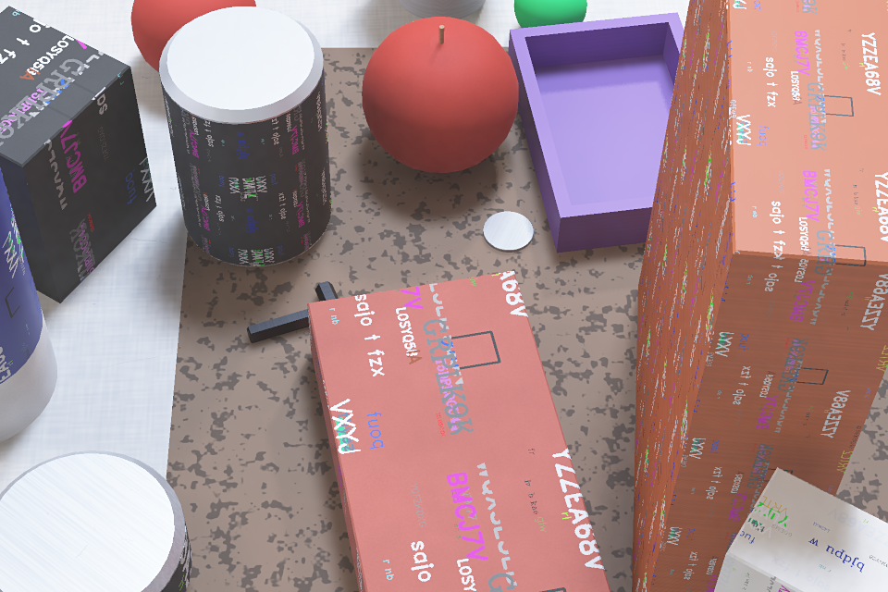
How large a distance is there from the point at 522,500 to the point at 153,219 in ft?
0.848

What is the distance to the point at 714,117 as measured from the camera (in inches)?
21.23

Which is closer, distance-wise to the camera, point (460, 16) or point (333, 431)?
point (333, 431)

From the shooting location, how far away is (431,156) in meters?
0.812

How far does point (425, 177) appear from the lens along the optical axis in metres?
0.848

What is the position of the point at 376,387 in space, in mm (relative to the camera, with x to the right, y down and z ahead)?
(-30, 40, 722)

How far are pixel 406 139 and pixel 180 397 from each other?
167 millimetres

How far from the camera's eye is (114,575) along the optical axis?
0.668 m

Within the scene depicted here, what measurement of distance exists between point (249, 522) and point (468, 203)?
0.688ft

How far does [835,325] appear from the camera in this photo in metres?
0.490

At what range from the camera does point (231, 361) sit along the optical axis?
0.776 metres

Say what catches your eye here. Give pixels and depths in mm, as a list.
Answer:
- box (68, 151): 742 mm
- can (249, 134): 731 mm

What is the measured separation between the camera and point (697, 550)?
60.3cm

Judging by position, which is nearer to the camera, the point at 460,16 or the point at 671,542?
the point at 671,542

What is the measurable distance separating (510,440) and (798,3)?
250mm

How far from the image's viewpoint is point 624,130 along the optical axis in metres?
0.866

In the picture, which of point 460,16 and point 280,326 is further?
point 460,16

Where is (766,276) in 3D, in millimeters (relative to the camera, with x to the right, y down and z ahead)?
(93, -6, 474)
